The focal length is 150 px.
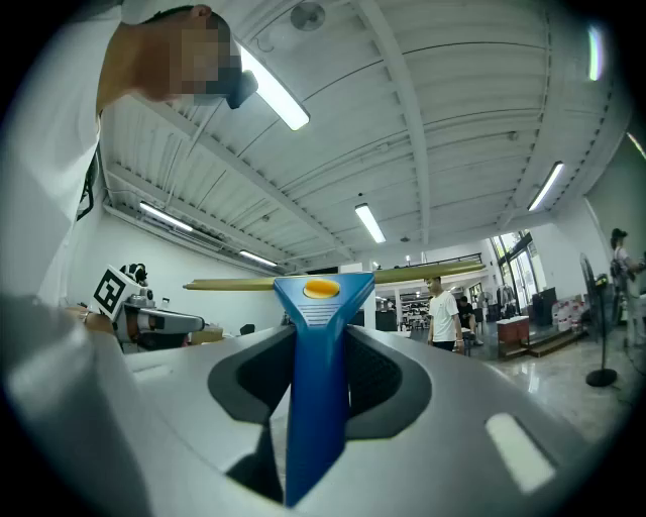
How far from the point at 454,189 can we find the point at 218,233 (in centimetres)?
496.6

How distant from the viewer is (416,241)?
3427mm

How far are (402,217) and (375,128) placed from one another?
178.6 cm

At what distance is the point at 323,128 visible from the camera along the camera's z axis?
1.289 metres

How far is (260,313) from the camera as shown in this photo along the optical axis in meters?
4.816

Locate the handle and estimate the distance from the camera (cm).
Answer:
[314,394], 7.2 cm

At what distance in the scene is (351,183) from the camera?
197.9 centimetres

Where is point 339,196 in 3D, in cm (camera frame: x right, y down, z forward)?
(25.0, -87.5, 223.9)

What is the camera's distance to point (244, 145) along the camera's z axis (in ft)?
4.721

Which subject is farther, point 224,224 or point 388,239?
point 388,239

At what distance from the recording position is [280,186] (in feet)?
6.769

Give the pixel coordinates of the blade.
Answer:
(339, 278)

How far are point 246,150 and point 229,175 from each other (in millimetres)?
535

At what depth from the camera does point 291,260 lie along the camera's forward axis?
15.142 feet

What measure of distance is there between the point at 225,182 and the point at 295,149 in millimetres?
1216

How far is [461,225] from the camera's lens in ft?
8.663

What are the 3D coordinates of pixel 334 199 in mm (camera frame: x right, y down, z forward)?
(177, -848, 2304)

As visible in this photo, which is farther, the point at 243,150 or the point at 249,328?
the point at 249,328

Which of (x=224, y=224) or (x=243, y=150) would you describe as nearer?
(x=243, y=150)
